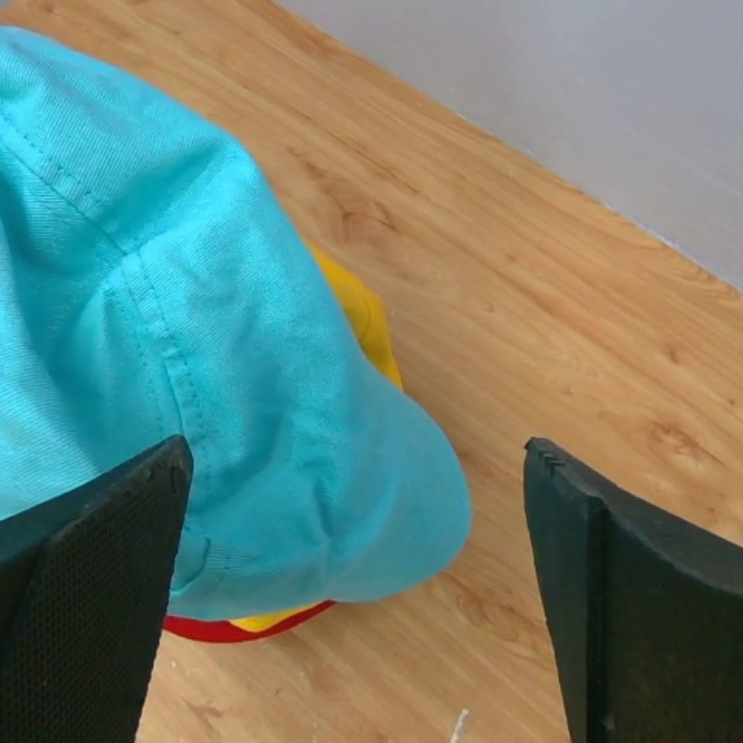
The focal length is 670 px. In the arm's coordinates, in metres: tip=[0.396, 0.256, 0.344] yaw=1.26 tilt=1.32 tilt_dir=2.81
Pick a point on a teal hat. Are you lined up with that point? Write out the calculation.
Teal hat: at (84, 310)
Spot straight below the gripper: (355, 520)
Error right in the picture ≈ -0.072 m
Error up in the picture ≈ 0.042 m
Picture right, in the arm's axes = (cos(yaw), sin(yaw)) = (cos(1.26), sin(1.26)) = (0.306, 0.952)
Picture up, in the arm's axes = (-sin(yaw), cos(yaw)) = (-0.952, 0.306)
Move = error right × picture right + error up × picture up = -0.072 × (0.306, 0.952) + 0.042 × (-0.952, 0.306) = (-0.062, -0.056) m
New position = tip + move = (0.396, 0.256) + (-0.062, -0.056) = (0.334, 0.200) m
Length of the move = √((-0.062)² + (-0.056)²) = 0.084 m
Lined up (within 0.02 m)? 0.084 ≥ 0.02, so no
